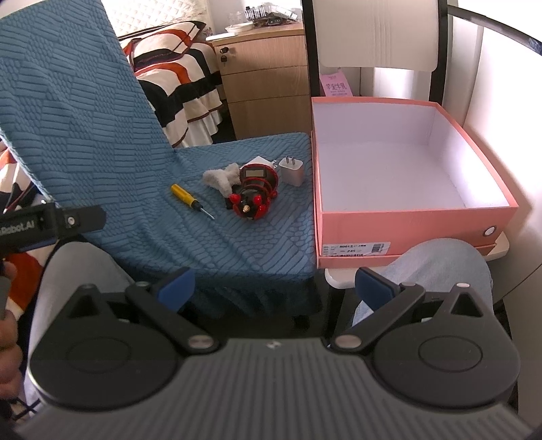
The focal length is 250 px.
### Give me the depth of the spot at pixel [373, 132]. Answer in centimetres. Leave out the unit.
52.2

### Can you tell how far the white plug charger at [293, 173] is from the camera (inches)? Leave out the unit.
17.6

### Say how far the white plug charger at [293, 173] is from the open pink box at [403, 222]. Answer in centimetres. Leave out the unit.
23.3

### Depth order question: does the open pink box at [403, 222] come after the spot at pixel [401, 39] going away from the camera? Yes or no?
No.

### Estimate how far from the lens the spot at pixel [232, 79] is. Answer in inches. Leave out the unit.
40.3

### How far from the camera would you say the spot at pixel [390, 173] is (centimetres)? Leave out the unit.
48.3

